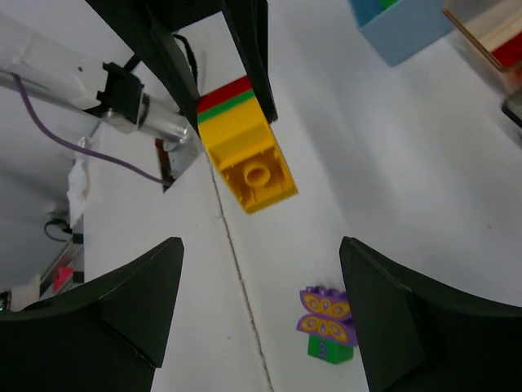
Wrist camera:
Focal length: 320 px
How far must I translate sideways so my jaws align with the light blue bin seen at (400, 28)? (in centimetres)
Answer:
12.4 centimeters right
Tell me the distance between the camera and the light blue bin seen at (400, 28). (in centimetres)
Answer:
28.5 centimeters
